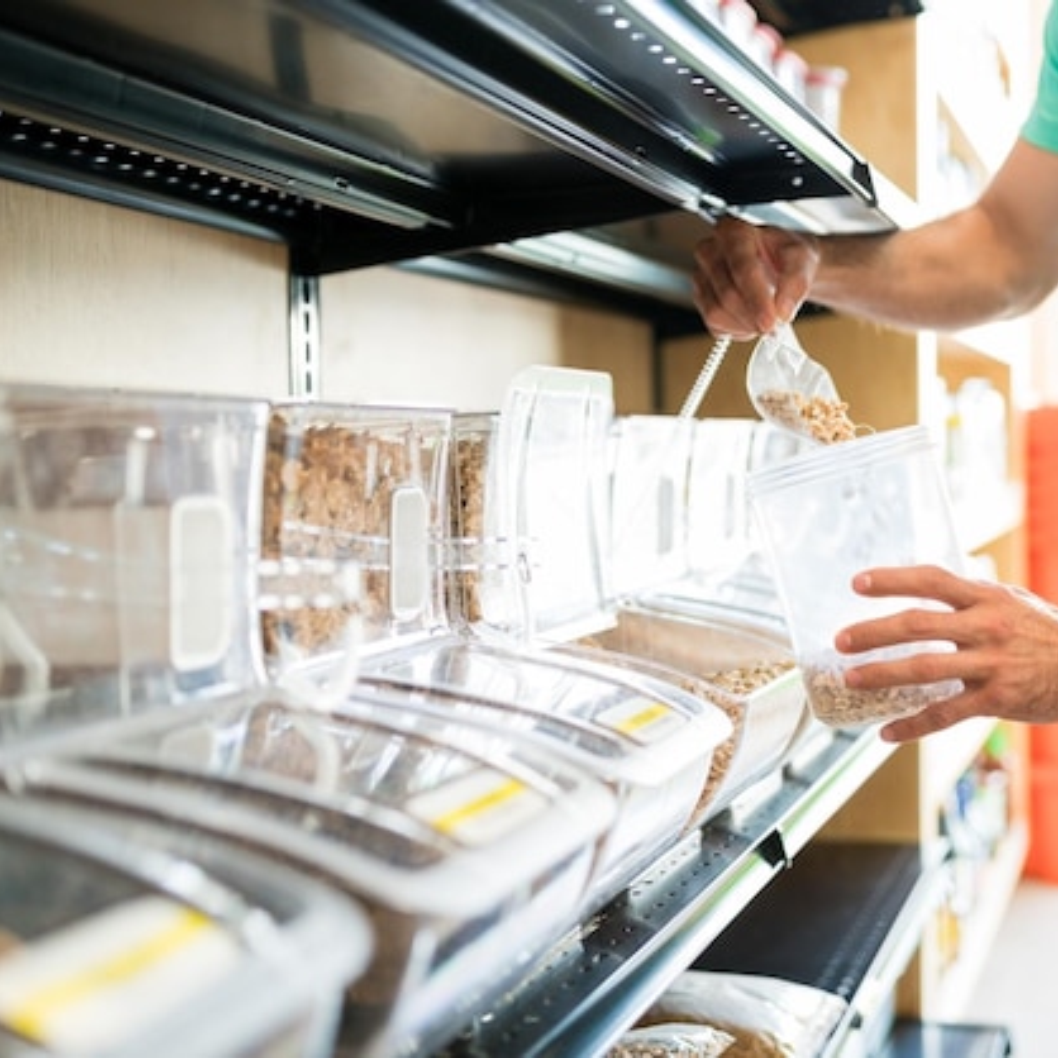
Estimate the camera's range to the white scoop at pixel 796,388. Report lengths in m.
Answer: 1.457
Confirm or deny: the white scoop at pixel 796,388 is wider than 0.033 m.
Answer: Yes.
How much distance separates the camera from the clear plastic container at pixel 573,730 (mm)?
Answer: 1046
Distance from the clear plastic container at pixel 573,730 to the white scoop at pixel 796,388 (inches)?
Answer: 19.4
